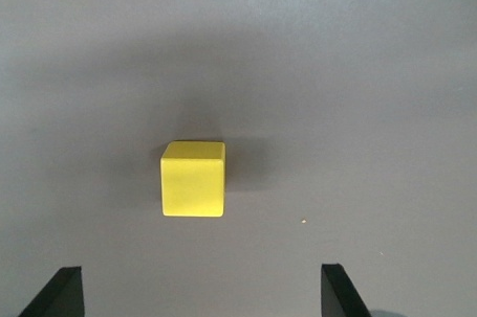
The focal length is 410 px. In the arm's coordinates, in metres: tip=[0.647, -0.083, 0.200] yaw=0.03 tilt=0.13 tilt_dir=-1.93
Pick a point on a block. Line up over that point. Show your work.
Block: pixel (194, 179)
Going straight down, the gripper lands at: (223, 146)
Gap right in the image ≈ -0.022 m
Gap up in the image ≈ -0.019 m
Image right, in the arm's axes = (cos(yaw), sin(yaw)) = (cos(0.03), sin(0.03)) = (1.000, 0.030)
Image up, in the arm's axes = (-sin(yaw), cos(yaw)) = (-0.030, 1.000)
Move = gap right × image right + gap up × image up = -0.022 × (1.000, 0.030) + (-0.019) × (-0.030, 1.000) = (-0.021, -0.020) m
Goal = tip + move = (0.647, -0.083) + (-0.021, -0.020) = (0.626, -0.103) m
Distance to move = √((-0.021)² + (-0.020)²) = 0.029 m
Lined up before the move (within 0.02 m)? 0.029 ≥ 0.02, so no
